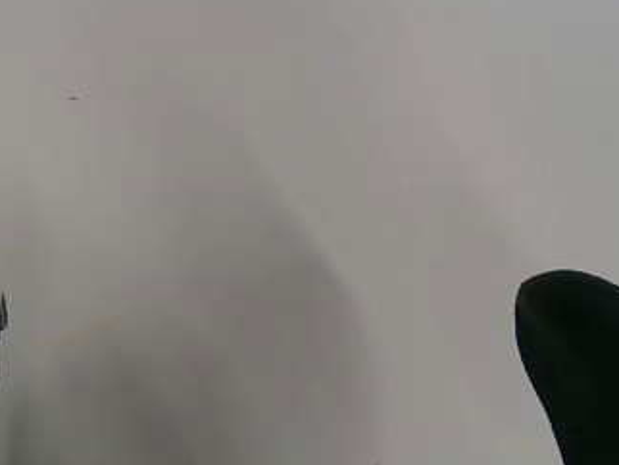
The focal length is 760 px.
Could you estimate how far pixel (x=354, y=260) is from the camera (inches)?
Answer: Around 5.6 inches
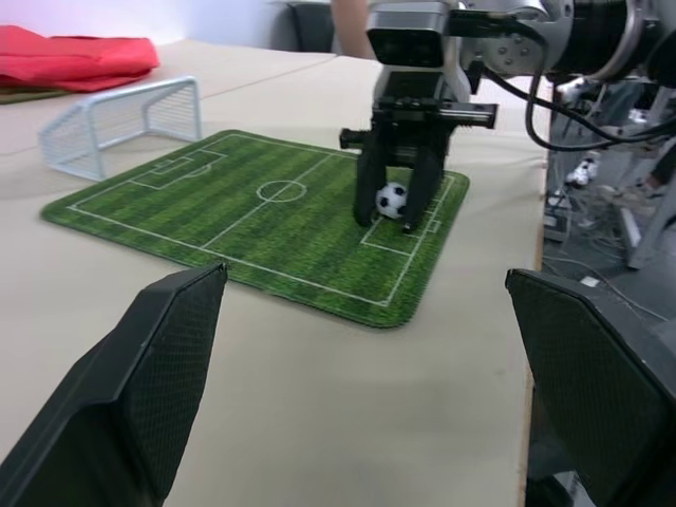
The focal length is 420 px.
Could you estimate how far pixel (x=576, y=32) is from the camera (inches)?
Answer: Around 11.1 inches
